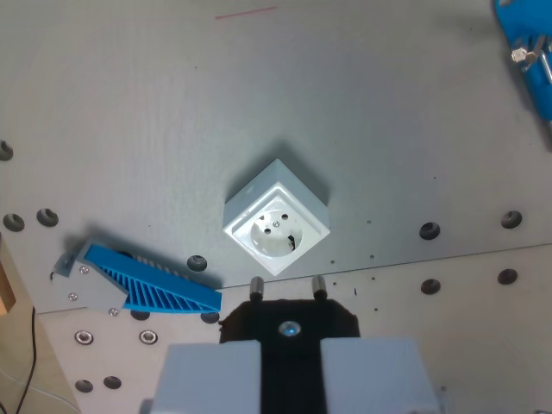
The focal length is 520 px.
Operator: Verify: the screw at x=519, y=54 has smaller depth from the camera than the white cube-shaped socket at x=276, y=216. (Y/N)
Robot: Y.
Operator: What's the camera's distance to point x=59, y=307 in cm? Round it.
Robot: 50 cm.
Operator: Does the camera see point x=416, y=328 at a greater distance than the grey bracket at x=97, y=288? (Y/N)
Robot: Y.
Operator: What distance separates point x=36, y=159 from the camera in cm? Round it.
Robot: 43 cm.
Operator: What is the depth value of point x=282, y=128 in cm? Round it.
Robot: 42 cm.
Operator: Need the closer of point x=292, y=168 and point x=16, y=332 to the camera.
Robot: Point x=292, y=168.
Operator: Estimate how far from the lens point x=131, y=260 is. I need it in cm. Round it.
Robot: 46 cm.
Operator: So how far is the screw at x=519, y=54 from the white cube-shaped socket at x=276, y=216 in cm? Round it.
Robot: 21 cm.
